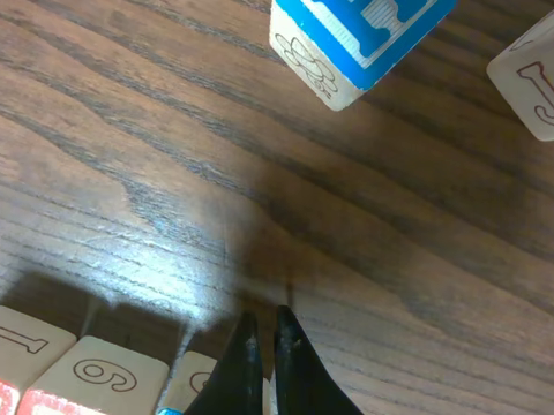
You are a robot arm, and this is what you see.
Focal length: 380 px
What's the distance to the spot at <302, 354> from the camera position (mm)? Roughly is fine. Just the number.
70
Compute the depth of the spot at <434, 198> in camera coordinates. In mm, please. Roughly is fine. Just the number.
118
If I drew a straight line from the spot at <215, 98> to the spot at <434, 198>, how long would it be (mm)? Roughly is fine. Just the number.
74
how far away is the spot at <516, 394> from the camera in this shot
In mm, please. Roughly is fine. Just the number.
125
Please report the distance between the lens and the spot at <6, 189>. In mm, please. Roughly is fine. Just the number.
112
